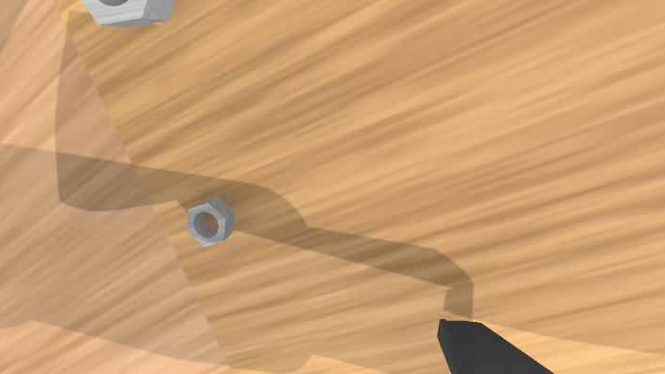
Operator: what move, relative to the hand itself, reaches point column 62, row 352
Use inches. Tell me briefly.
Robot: That's 2.0 inches left, 1.6 inches down and 1.3 inches forward.
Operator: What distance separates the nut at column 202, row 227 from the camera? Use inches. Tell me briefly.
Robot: 4.3 inches from the camera.
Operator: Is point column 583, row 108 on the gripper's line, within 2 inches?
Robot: nope
